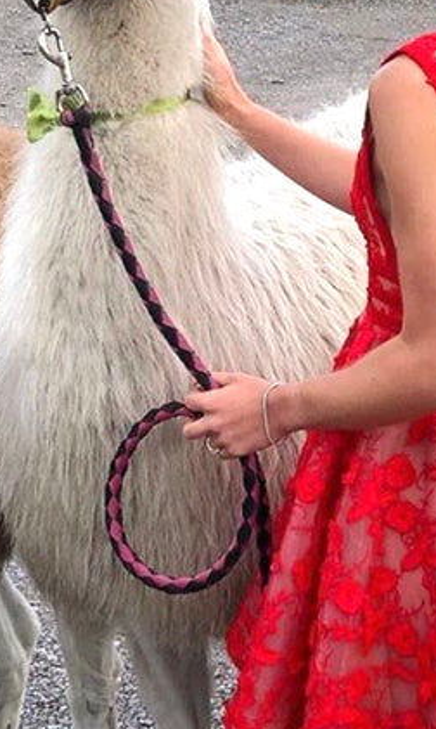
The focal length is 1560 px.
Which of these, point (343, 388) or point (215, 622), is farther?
point (215, 622)

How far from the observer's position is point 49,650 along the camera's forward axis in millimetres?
3681

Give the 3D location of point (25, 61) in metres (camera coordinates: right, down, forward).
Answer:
(-1.07, -1.68, 8.94)

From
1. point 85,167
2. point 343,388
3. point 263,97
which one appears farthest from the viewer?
point 263,97

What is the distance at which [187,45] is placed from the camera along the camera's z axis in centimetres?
215

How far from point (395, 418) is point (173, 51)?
2.33 ft

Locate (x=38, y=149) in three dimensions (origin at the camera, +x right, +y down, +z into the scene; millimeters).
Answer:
(-246, -295, 2209)

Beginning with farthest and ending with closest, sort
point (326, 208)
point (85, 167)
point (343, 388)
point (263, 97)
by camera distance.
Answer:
point (263, 97) → point (326, 208) → point (85, 167) → point (343, 388)

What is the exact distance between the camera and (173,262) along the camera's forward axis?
214 cm

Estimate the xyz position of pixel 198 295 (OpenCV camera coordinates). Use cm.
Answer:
(-3, -9, 217)

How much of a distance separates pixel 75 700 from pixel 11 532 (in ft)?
1.29

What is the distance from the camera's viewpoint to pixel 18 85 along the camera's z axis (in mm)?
8289

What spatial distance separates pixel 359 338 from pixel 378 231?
18cm

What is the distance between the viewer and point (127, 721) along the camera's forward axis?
3308 mm

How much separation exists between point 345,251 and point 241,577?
2.01ft

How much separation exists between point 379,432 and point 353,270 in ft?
2.59

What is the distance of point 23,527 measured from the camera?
2283mm

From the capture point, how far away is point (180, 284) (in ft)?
7.05

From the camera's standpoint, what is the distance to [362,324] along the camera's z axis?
1876mm

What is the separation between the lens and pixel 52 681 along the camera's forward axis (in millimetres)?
3512

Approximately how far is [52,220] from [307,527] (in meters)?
0.57

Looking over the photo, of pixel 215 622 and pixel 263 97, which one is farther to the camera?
pixel 263 97
